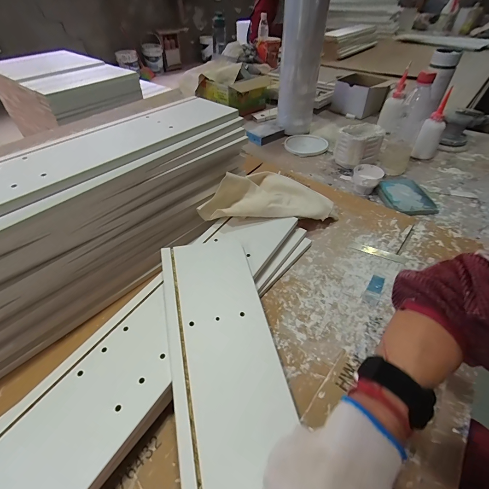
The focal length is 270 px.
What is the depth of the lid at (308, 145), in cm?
81.8
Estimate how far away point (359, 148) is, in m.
0.676
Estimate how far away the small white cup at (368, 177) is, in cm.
63.1
